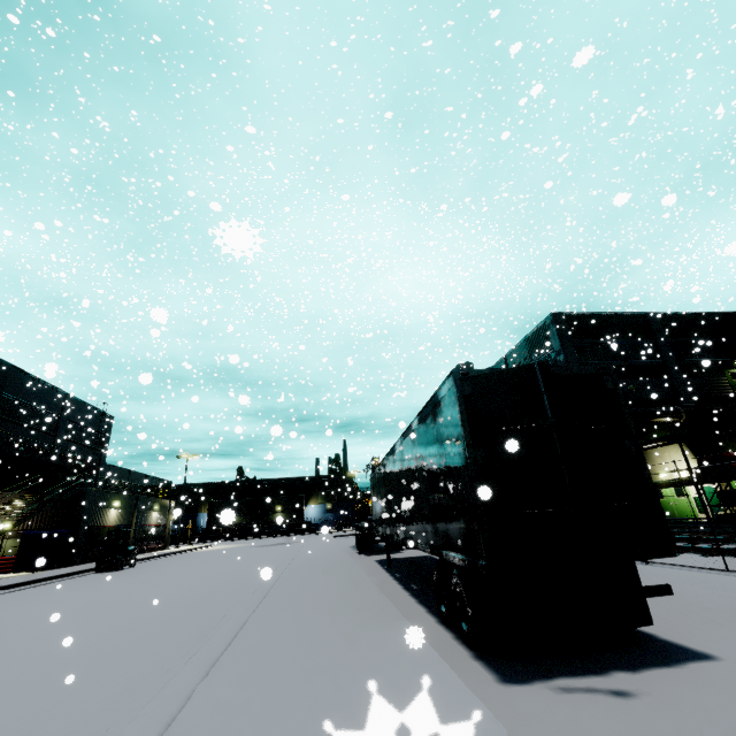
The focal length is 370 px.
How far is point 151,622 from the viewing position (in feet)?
25.8

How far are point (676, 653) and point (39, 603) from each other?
16463 millimetres

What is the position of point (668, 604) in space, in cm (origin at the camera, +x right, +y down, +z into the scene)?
(565, 444, 691)

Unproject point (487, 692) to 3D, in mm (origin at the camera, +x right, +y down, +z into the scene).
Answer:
(1347, 3676, 4164)

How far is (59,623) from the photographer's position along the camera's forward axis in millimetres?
8477

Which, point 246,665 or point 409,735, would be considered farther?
point 246,665

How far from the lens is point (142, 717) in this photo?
10.1 ft

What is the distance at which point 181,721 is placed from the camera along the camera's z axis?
3.01 metres

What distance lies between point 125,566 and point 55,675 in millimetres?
23475

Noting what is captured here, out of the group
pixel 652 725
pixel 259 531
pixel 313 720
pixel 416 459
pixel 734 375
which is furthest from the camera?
pixel 259 531

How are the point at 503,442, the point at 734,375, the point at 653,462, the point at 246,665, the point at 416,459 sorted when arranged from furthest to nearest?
the point at 734,375 > the point at 653,462 > the point at 416,459 > the point at 503,442 > the point at 246,665

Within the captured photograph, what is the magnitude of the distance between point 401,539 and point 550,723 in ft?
24.6

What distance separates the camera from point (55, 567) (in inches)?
942

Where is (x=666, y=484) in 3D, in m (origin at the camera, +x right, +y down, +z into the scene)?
(15.32, 5.99, 18.89)

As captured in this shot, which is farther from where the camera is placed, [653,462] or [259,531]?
[259,531]

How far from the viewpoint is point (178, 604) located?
969cm

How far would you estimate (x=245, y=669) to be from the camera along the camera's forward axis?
4.04 metres

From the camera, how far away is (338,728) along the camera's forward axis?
274 centimetres

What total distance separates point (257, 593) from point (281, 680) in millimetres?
5462

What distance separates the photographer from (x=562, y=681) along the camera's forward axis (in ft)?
14.0

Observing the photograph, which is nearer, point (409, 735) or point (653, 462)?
point (409, 735)

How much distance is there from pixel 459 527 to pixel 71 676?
5524 mm

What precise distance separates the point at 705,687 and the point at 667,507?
25.4 m
